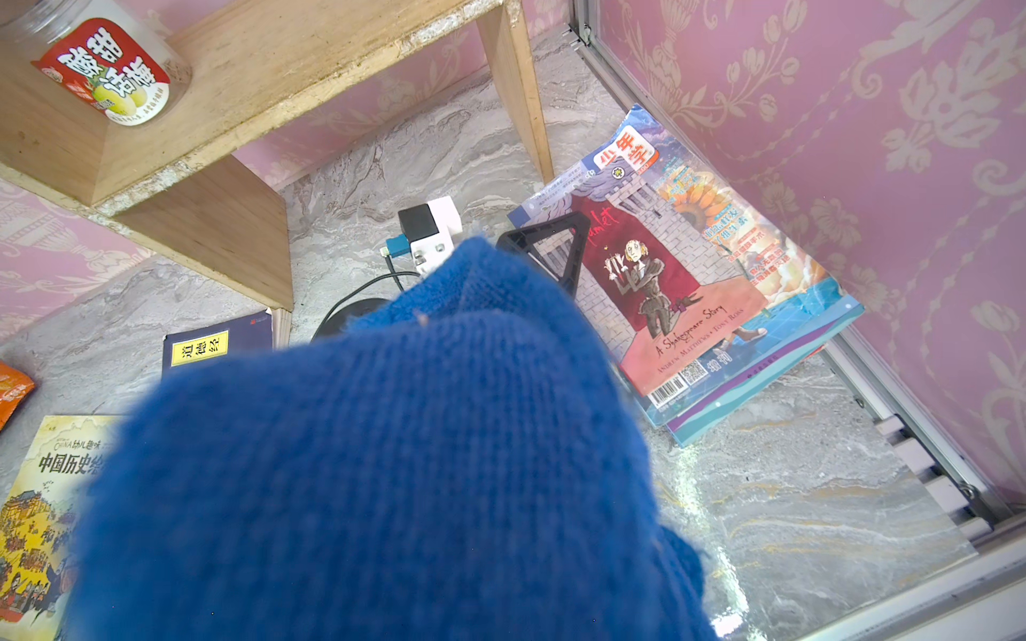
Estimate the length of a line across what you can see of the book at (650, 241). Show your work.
Actual span ≈ 28.0 cm
Opposite edges: (580, 161), (771, 381)
Span in pixels = sqrt((771 - 580)^2 + (381 - 161)^2) = 291 px
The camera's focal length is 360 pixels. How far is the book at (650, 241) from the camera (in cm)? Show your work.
Depth = focal length * actual span / span in pixels = 360 * 28.0 / 291 = 34.6 cm
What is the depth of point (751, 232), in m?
0.331
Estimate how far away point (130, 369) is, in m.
0.520
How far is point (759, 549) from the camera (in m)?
0.290
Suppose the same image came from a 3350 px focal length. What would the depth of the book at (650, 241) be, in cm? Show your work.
Depth = focal length * actual span / span in pixels = 3350 * 28.0 / 291 = 322.3 cm
